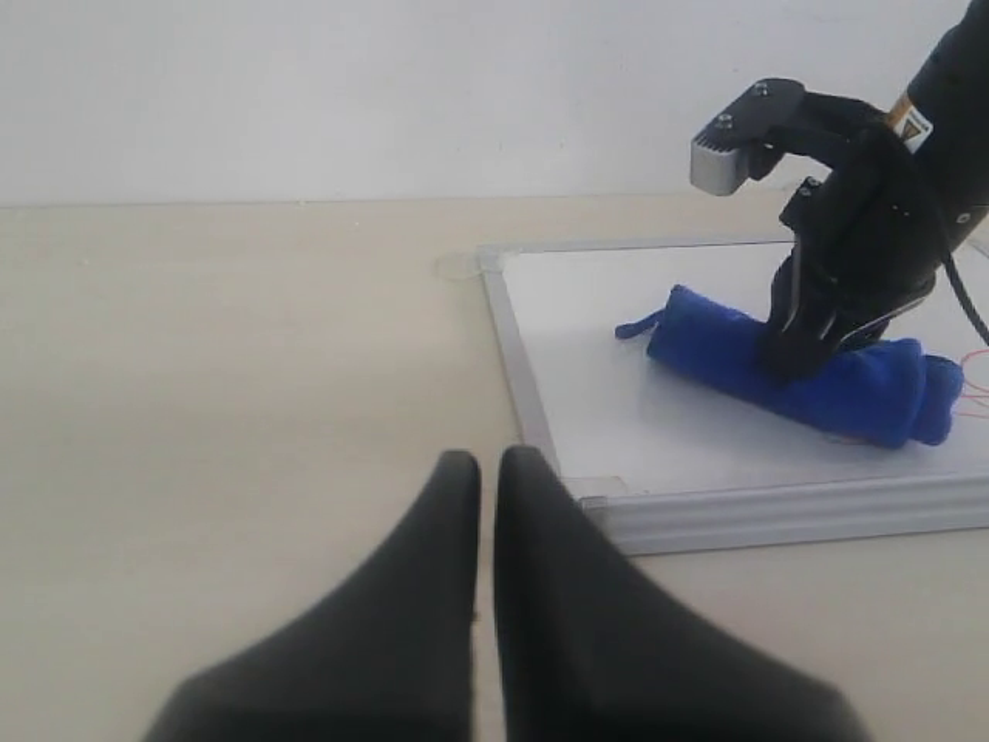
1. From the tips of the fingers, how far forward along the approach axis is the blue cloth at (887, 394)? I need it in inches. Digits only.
10.1
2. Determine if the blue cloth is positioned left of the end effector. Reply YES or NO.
NO
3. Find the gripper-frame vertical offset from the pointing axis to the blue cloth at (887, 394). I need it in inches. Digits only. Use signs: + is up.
-3.7
